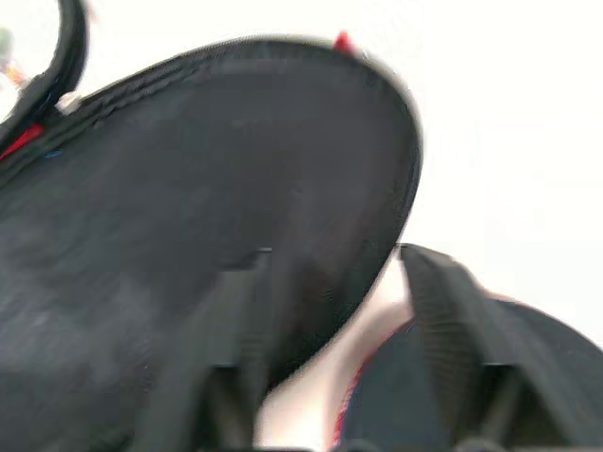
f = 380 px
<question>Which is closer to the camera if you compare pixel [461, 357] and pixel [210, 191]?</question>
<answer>Closer: pixel [461, 357]</answer>
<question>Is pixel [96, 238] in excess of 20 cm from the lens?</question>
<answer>Nope.</answer>
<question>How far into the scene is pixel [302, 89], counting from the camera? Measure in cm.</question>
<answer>About 17.3 cm.</answer>
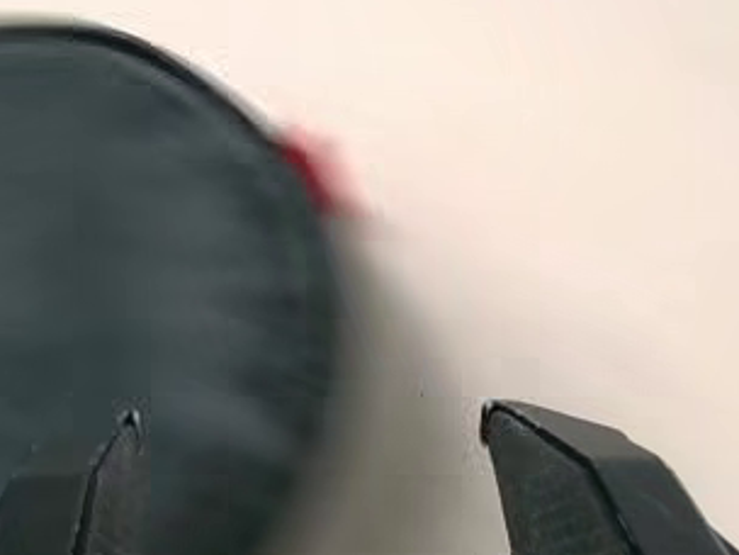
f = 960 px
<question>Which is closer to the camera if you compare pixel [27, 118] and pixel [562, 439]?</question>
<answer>Closer: pixel [562, 439]</answer>
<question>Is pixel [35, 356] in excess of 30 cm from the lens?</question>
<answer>Nope.</answer>
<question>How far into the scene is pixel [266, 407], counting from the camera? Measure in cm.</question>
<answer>About 16.3 cm.</answer>
